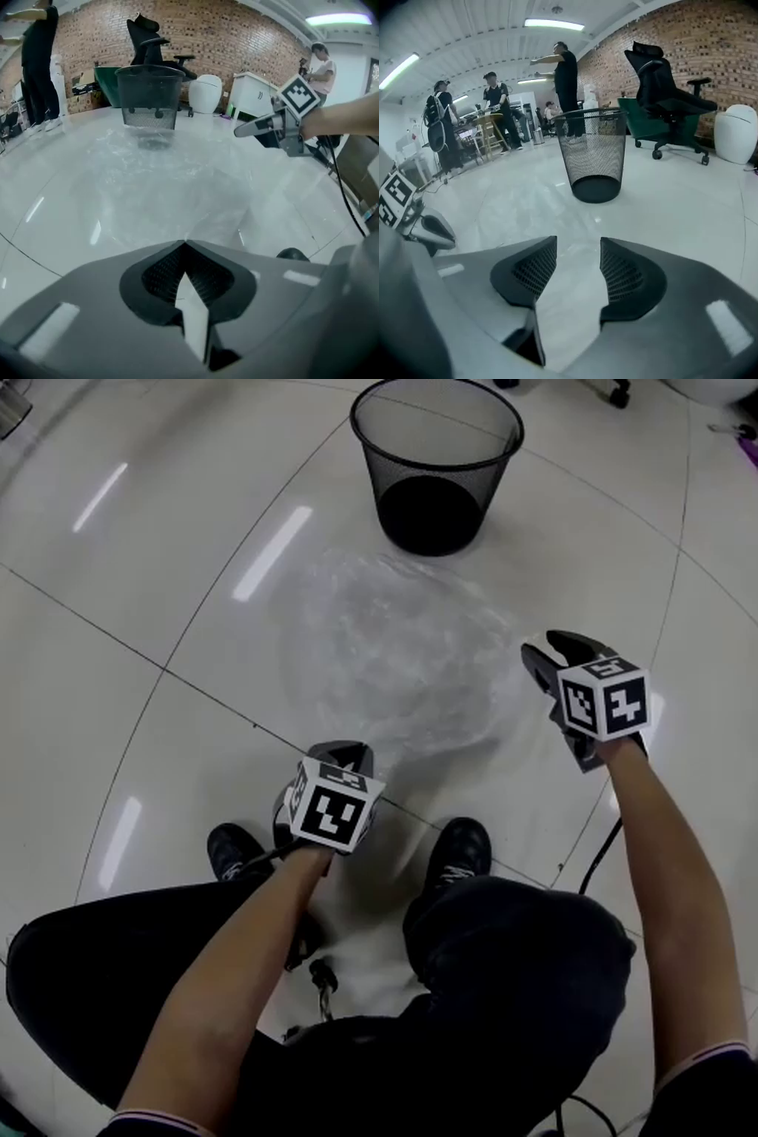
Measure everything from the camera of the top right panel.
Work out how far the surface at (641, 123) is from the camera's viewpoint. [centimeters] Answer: 118.6 cm or so.
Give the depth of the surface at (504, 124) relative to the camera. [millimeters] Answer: 1831 mm from the camera.
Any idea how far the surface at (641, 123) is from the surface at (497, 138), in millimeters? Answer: Around 2433 mm, point to point.
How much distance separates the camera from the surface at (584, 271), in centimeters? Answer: That's 18.9 cm.
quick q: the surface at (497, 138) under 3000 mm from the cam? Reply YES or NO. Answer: YES.
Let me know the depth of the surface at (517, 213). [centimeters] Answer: 38.5 cm, roughly.
